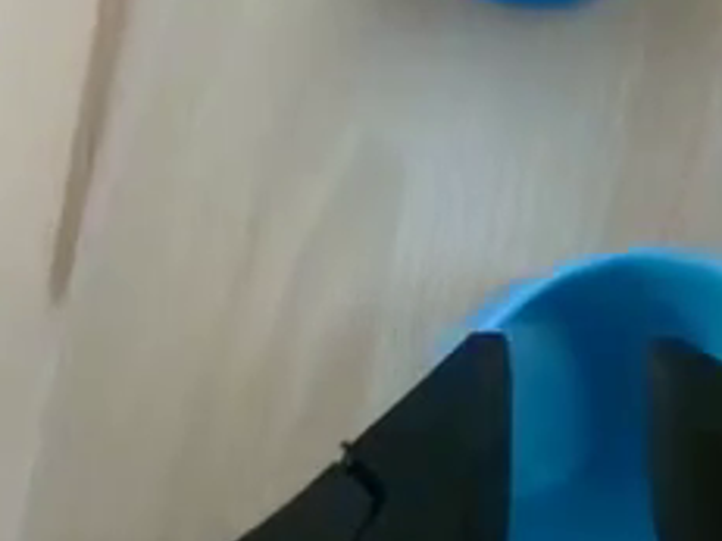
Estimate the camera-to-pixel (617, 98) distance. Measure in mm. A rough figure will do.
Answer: 287
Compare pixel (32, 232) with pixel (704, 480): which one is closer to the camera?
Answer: pixel (704, 480)
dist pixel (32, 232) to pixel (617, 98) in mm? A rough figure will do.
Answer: 240
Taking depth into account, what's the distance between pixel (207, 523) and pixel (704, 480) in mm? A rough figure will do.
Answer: 211
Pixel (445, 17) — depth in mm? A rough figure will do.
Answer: 282
